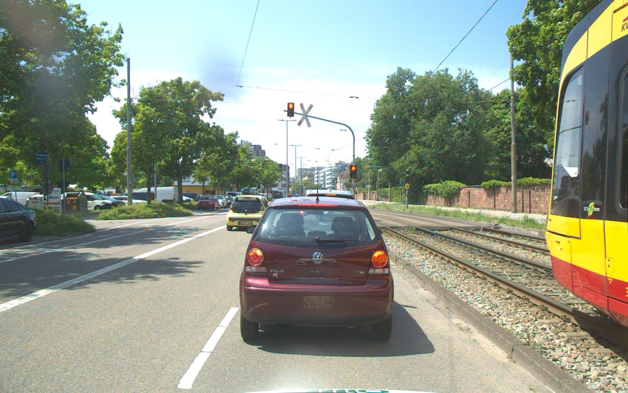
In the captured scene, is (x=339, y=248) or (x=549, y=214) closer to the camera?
(x=339, y=248)

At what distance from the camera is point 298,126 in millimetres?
29863

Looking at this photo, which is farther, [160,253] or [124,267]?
[160,253]

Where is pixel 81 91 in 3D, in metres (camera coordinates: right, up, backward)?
(-9.68, 3.94, -21.52)

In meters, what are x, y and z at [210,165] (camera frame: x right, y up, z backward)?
(-12.87, 3.12, -62.49)

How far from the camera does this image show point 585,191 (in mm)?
5463

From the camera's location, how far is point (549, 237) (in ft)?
21.5

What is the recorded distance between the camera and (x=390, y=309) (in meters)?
5.14

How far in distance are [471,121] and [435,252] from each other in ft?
193

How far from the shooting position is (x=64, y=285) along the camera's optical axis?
27.9 feet

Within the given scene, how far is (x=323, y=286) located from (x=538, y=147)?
12.8 ft

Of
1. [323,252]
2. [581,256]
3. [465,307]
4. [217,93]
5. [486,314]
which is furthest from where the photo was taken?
[217,93]

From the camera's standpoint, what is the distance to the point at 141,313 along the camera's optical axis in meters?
6.68

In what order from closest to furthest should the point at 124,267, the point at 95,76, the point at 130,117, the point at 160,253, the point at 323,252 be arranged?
the point at 323,252 < the point at 124,267 < the point at 160,253 < the point at 95,76 < the point at 130,117

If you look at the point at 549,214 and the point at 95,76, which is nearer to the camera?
the point at 549,214

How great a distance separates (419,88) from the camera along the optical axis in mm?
69073

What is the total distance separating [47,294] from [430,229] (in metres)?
18.9

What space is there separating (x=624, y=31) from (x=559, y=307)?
3.74m

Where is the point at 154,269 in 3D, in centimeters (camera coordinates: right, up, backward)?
(-328, -144, -1051)

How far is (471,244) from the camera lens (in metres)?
16.2

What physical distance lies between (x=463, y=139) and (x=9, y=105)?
56424 millimetres

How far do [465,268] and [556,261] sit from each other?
195 inches

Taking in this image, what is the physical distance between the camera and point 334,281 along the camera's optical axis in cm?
516
